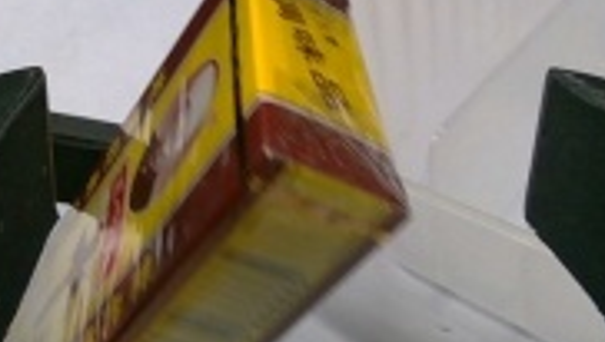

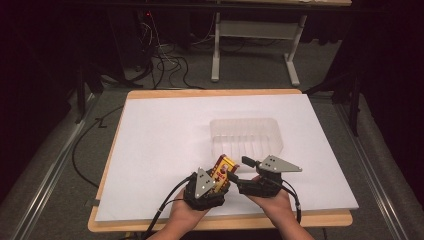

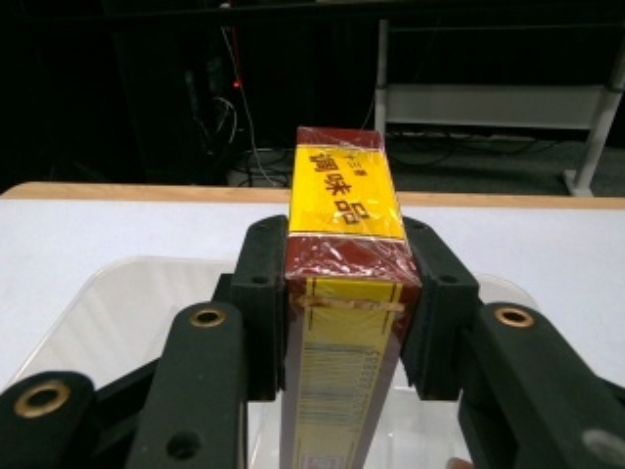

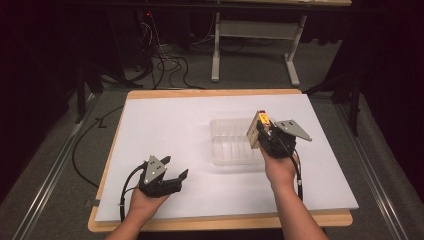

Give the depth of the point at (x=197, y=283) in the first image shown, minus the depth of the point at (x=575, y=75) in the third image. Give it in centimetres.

-149.8 centimetres

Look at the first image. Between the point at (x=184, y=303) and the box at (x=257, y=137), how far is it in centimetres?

2.9 centimetres

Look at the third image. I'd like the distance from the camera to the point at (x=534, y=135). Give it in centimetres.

191.4 centimetres

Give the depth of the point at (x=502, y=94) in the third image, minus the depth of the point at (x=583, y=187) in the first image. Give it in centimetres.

149.2 centimetres

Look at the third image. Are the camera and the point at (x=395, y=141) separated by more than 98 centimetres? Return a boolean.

True

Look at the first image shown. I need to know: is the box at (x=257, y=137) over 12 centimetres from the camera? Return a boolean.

False

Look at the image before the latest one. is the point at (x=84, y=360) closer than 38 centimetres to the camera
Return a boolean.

True

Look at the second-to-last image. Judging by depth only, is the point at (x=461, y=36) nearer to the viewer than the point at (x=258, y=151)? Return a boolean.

True

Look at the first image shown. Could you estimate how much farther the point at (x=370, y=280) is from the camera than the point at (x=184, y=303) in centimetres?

13.9 centimetres

